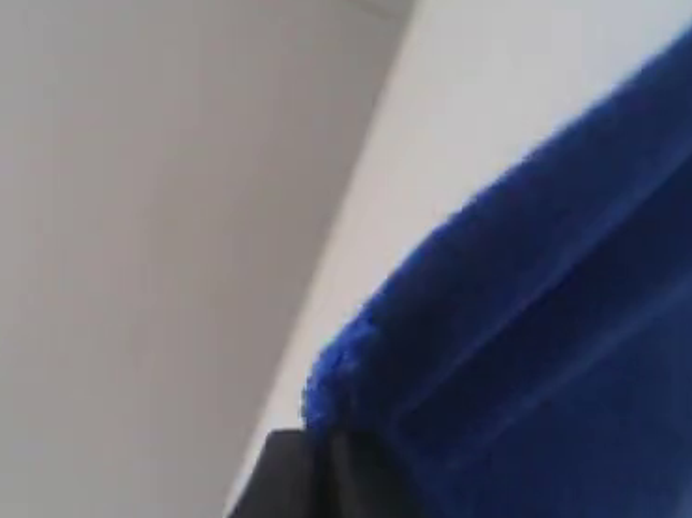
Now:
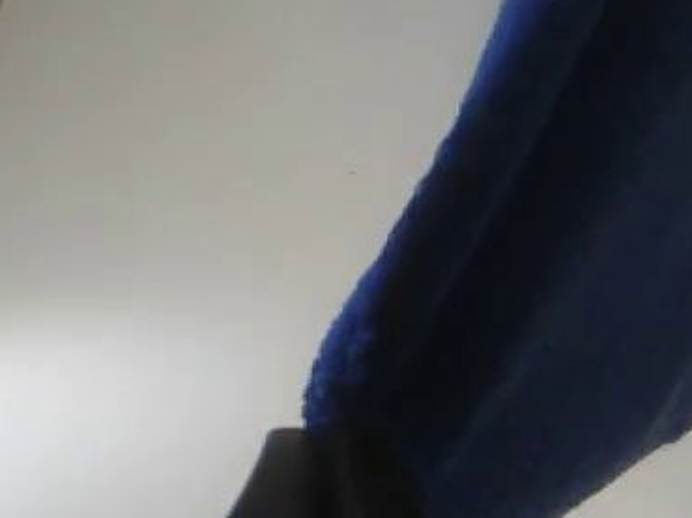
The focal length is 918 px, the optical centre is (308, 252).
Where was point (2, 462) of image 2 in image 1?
out of view
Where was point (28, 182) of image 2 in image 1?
hidden
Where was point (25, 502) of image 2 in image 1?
out of view
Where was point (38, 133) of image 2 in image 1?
hidden
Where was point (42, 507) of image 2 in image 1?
out of view
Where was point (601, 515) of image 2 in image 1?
out of view
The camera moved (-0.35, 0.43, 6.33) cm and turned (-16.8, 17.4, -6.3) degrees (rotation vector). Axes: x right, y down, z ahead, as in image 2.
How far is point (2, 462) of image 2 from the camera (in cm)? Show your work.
Same point in image 1: out of view, so can't triangulate
Estimated depth ≈ 59.0 cm
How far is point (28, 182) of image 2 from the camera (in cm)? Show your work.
Same point in image 1: hidden, so can't triangulate
Estimated depth ≈ 59.2 cm
